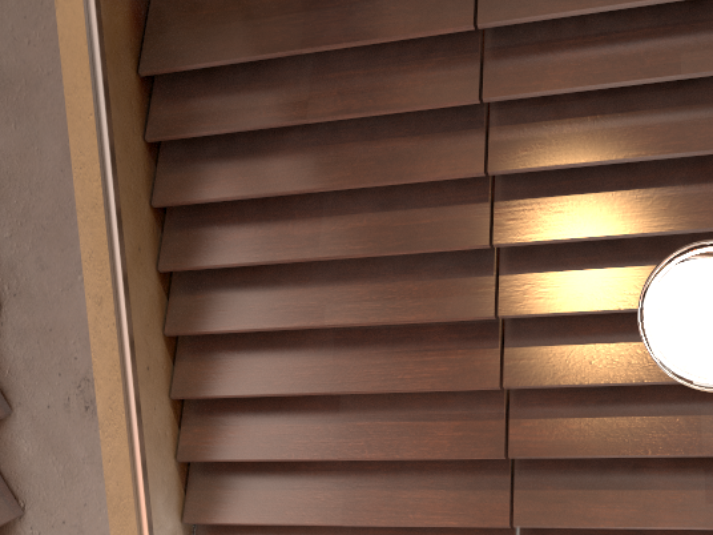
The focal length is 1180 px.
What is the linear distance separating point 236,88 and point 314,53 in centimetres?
24

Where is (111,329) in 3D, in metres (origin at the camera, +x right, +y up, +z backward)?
(-0.45, -0.11, -2.14)

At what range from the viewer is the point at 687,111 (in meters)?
3.04

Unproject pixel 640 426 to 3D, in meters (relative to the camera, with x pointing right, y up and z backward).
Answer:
(0.73, -0.41, -3.10)

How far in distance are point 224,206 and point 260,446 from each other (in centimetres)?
71

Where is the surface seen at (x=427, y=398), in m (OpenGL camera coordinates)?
(0.20, -0.37, -3.31)

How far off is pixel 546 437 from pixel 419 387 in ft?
1.18

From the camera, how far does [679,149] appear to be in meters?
2.99

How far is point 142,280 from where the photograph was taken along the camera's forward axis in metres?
3.35

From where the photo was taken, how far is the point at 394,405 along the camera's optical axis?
10.9 ft

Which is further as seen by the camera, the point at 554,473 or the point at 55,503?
the point at 554,473

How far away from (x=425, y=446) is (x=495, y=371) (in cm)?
29

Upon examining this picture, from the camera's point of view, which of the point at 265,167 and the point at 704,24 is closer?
the point at 704,24

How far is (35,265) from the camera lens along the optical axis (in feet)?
6.84

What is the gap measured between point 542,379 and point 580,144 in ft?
2.03

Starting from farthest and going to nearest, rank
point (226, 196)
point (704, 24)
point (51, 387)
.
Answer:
point (226, 196) > point (704, 24) > point (51, 387)

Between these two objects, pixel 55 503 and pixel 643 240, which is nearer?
pixel 55 503

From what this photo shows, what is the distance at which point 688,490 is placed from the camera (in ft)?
10.1

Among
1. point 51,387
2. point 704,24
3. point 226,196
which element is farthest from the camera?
point 226,196

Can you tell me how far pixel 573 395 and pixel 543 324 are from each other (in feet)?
0.68

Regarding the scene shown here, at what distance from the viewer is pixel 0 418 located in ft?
6.87

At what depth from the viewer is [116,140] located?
3.26 meters

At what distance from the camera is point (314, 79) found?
10.9 feet
